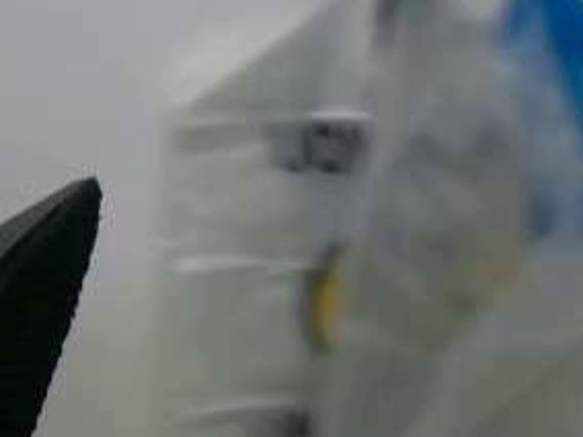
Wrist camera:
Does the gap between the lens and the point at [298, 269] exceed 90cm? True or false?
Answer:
False.
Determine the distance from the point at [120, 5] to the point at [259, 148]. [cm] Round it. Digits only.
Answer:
12
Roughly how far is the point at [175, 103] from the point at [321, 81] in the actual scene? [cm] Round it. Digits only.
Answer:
10
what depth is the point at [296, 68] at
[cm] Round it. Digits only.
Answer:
46
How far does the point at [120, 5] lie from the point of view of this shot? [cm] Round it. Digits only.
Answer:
43
